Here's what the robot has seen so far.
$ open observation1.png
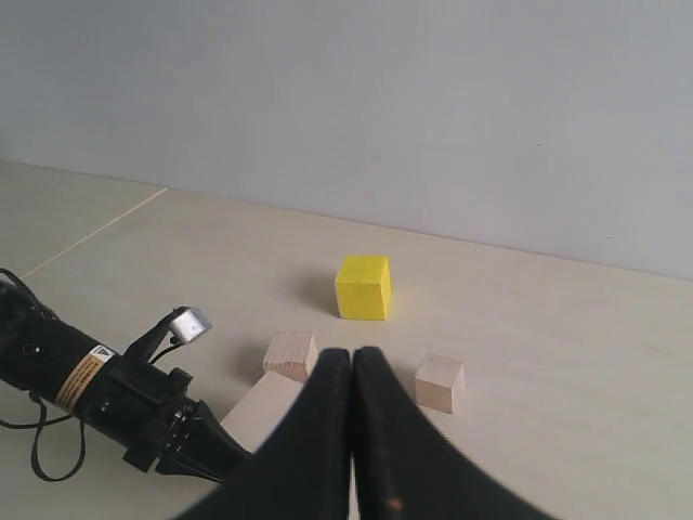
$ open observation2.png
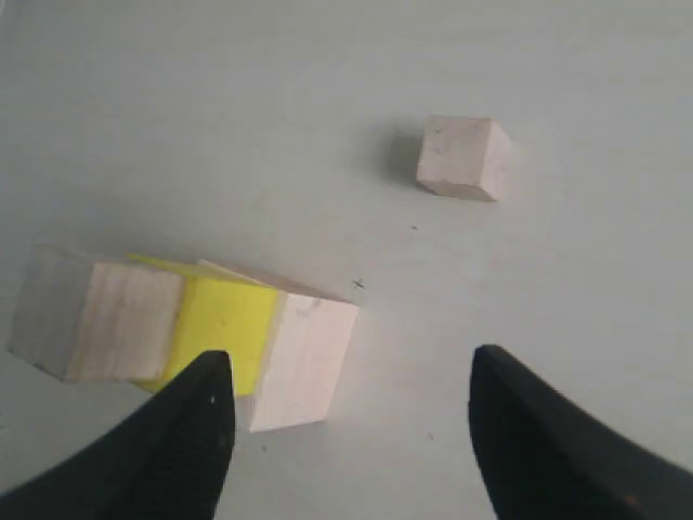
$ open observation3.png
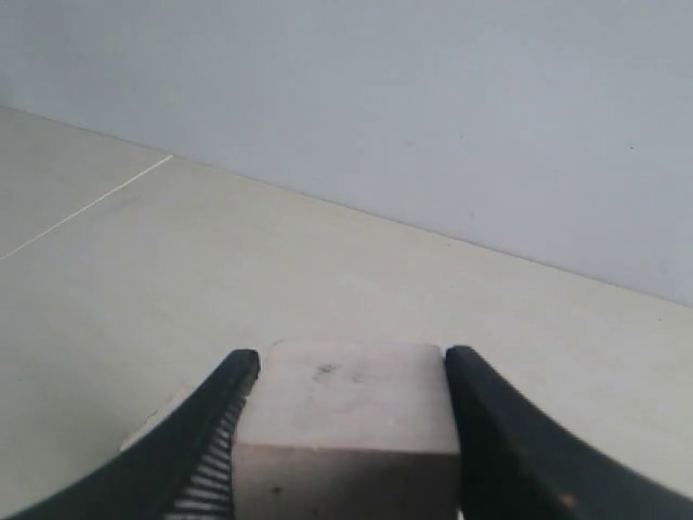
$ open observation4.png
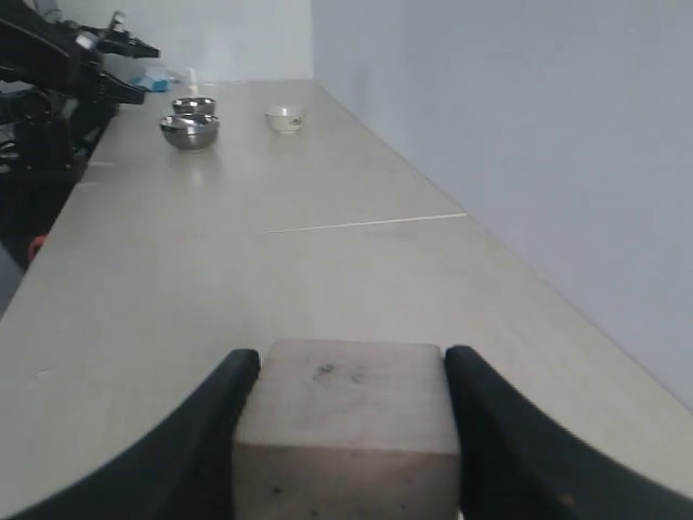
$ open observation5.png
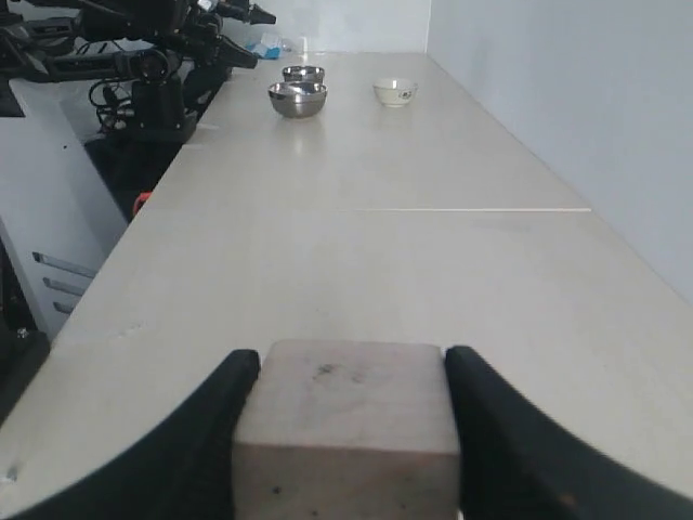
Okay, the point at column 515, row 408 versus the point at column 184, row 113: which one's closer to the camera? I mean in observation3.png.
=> point at column 515, row 408
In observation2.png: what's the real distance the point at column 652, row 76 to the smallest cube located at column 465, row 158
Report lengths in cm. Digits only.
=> 10.9
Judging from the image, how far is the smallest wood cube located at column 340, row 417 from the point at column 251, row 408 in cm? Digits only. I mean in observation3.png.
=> 1.7
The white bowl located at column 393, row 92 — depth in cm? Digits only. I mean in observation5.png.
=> 131.0
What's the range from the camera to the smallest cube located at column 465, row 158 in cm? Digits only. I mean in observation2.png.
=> 30.0
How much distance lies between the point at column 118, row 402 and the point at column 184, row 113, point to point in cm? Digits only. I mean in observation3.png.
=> 49.1
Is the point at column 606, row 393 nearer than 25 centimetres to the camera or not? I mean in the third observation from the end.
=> no
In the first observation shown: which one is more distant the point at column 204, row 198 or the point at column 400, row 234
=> point at column 204, row 198
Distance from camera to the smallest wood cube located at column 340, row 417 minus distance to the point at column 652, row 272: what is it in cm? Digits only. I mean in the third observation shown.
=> -41.1
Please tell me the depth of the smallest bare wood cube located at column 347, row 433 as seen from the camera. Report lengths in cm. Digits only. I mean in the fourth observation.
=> 9.6
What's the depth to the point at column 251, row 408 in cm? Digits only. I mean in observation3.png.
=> 10.2
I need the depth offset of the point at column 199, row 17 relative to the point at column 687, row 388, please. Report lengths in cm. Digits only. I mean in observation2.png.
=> 23.9
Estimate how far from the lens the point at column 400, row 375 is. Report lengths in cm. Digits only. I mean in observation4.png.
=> 11.6
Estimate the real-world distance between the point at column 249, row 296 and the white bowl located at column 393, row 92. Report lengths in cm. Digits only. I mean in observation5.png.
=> 85.3
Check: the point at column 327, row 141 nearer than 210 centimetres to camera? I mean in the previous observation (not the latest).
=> yes
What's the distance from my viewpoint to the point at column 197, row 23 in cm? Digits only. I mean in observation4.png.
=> 188.6
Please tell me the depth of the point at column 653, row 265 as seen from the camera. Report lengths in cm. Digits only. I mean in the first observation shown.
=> 67.7
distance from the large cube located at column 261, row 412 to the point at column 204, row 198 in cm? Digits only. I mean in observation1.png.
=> 63.3
